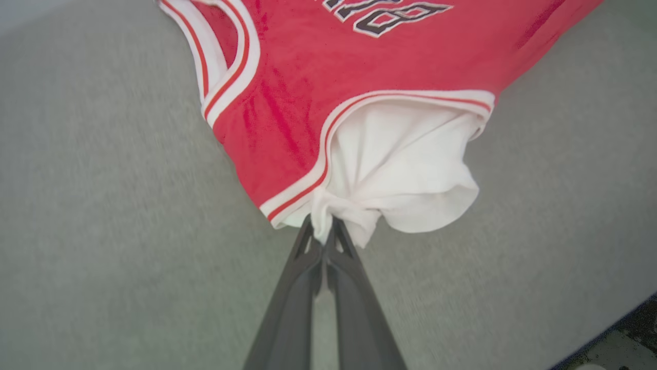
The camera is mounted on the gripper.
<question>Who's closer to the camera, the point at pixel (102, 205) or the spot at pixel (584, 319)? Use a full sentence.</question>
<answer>Between the spot at pixel (584, 319) and the point at pixel (102, 205), the nearer to the camera turns out to be the spot at pixel (584, 319).</answer>
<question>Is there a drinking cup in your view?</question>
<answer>No, there is no drinking cup in view.</answer>
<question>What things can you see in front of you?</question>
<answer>I can see a red and white sports jersey, a piece of white cloth, a grey surface and my dark gripper.</answer>
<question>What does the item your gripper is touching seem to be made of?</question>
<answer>It seems to be made of soft fabric.</answer>
